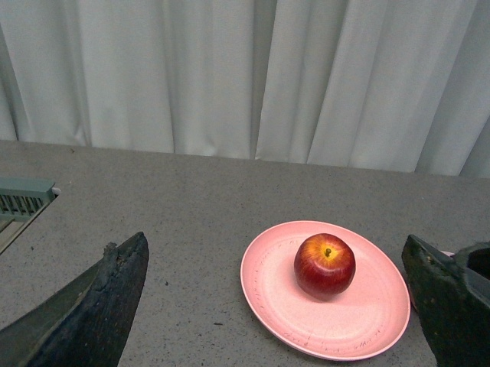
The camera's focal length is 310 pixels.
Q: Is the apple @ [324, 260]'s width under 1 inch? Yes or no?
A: No
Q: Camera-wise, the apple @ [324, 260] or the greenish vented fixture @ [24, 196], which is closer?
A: The apple
